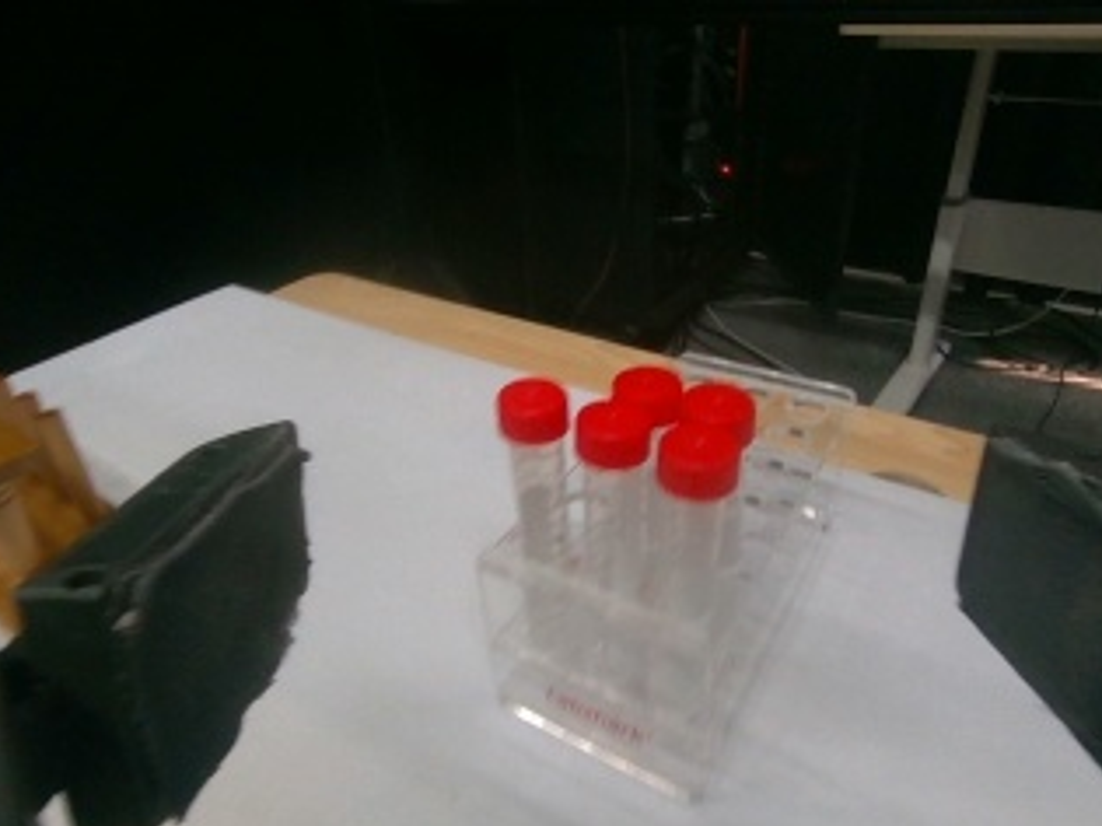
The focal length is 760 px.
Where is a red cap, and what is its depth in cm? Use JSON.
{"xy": [533, 397], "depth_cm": 21.4}
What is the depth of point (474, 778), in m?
0.255
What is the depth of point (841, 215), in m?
1.542
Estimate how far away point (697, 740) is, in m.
0.231
